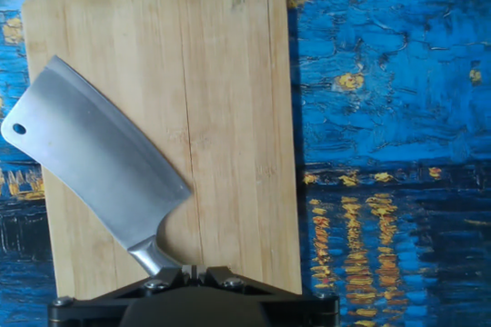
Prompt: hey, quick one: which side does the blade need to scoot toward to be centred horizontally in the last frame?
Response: right

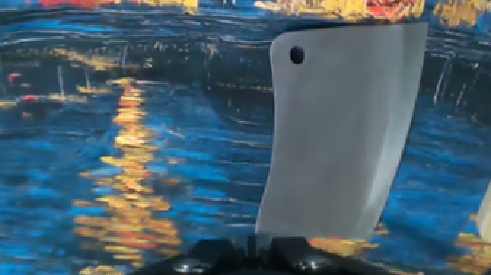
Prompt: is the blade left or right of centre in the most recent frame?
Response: right

